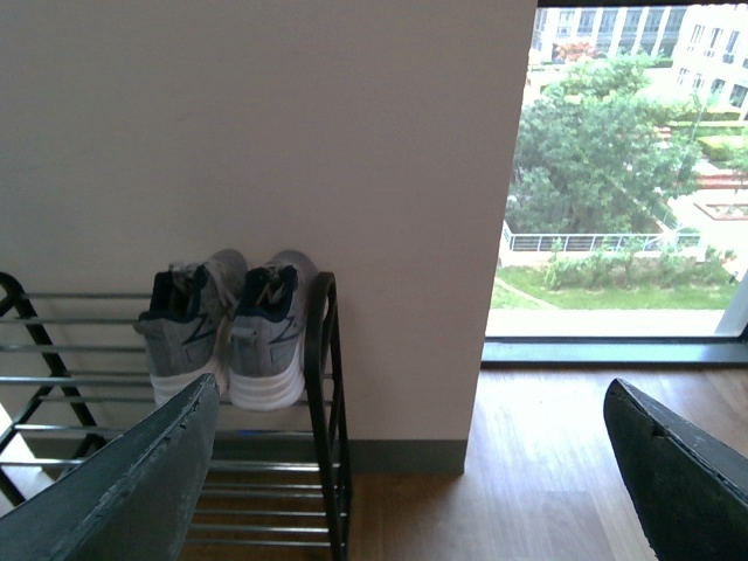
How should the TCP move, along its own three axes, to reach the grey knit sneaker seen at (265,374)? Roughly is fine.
Left: 12 centimeters, down: 24 centimeters, forward: 28 centimeters
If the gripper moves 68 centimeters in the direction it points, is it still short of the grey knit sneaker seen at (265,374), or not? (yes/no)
No
